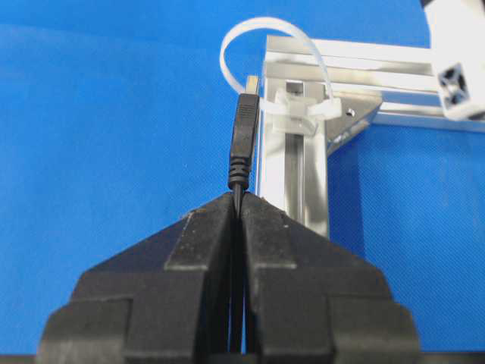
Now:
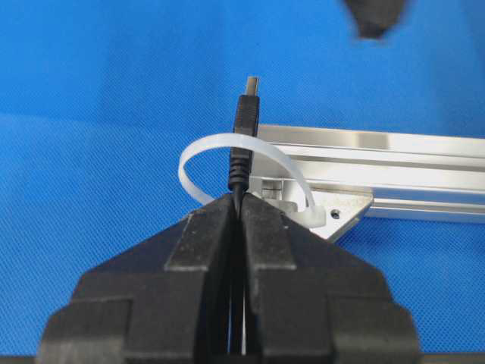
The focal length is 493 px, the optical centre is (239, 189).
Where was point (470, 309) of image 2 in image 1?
[466, 201]
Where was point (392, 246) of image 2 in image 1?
[398, 149]
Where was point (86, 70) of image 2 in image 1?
out of view
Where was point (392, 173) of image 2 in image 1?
[399, 79]
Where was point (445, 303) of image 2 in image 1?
[444, 196]
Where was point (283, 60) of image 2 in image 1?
out of view
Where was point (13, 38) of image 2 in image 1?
out of view
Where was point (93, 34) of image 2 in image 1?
out of view
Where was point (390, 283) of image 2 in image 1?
[396, 179]
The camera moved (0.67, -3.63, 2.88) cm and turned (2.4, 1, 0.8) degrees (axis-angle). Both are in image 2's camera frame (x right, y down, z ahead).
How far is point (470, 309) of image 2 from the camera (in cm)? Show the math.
Same point in image 1: (466, 201)
Lens distortion: small
Corrected for the turn = (466, 201) rotated by (-2.4, -1, -0.8) degrees = (456, 218)
Parallax in y = 218 - 309 = -91 px
Pixels from centre = 218 - 189 = 29 px
Depth = (focal length * move down - pixels from centre * move ahead) / parallax = (493 * (-3.63) - 29 * 2.88) / (-91) = (-1789.59 - 83.52) / (-91) = -1873.11 / (-91) = 20.6 cm
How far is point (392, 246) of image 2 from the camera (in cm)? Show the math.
Same point in image 1: (398, 149)
Lens distortion: small
Corrected for the turn = (398, 149) rotated by (-2.4, -1, -0.8) degrees = (388, 168)
Parallax in y = 168 - 246 = -78 px
Pixels from centre = 168 - 189 = -21 px
Depth = (focal length * move down - pixels from centre * move ahead) / parallax = (493 * (-3.63) - (-21) * 2.88) / (-78) = (-1789.59 - (-60.48)) / (-78) = -1729.11 / (-78) = 22.2 cm
